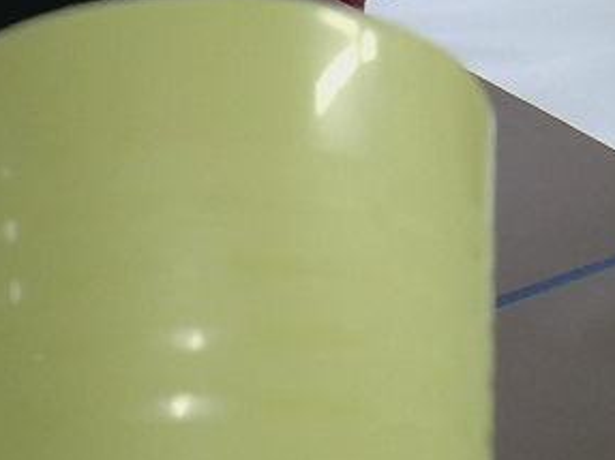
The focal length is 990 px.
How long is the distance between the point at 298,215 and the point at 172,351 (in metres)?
0.021

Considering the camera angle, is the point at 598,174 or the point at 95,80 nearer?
the point at 95,80

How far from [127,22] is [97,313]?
0.108 ft

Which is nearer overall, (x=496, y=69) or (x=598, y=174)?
(x=598, y=174)

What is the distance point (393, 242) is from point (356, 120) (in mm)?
15

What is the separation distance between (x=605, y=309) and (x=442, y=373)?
2.020ft

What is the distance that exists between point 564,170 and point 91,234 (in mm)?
811

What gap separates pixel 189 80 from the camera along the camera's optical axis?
0.369 ft

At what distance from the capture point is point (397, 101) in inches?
4.90

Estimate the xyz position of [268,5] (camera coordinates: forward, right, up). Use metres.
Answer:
(0.116, -0.005, 0.025)

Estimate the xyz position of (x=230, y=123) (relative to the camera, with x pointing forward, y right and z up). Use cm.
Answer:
(11.3, -0.9, 1.2)

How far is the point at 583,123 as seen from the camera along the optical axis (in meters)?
1.204

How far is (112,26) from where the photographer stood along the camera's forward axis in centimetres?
11.3

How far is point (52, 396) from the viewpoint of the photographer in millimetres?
110

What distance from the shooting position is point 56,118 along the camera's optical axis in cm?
11.3

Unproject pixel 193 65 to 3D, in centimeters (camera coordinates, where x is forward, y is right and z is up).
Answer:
(11.3, -1.3, 1.8)

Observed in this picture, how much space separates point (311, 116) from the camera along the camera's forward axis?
0.382 feet

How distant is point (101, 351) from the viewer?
10.9 centimetres

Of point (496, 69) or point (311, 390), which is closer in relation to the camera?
point (311, 390)

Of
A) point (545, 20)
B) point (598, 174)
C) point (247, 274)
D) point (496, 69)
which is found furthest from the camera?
point (545, 20)

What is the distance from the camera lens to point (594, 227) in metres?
0.802

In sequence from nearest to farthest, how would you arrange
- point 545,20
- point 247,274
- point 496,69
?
point 247,274
point 496,69
point 545,20
